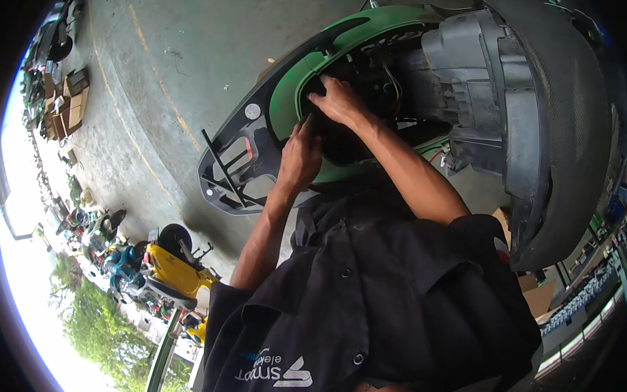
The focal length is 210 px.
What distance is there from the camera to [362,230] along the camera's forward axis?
0.297m

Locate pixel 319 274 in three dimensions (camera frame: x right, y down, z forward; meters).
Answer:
(0.007, 0.096, 0.245)

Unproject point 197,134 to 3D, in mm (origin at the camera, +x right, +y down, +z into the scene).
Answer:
(-894, -467, 1397)

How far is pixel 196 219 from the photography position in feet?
6.983

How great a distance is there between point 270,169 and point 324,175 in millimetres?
150

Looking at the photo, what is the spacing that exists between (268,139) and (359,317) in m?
0.349

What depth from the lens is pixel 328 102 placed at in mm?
358

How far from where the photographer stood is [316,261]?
10.34 inches

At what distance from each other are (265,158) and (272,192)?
99mm

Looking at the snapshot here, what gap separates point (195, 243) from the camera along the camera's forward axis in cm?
249.3

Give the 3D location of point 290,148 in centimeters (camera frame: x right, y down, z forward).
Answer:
(-4.0, -8.3, 36.3)

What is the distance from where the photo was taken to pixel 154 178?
1.851m

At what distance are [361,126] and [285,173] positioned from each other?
151 millimetres

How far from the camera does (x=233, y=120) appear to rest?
0.383 metres

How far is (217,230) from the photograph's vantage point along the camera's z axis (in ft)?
6.589

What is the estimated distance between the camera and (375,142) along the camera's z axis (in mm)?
328
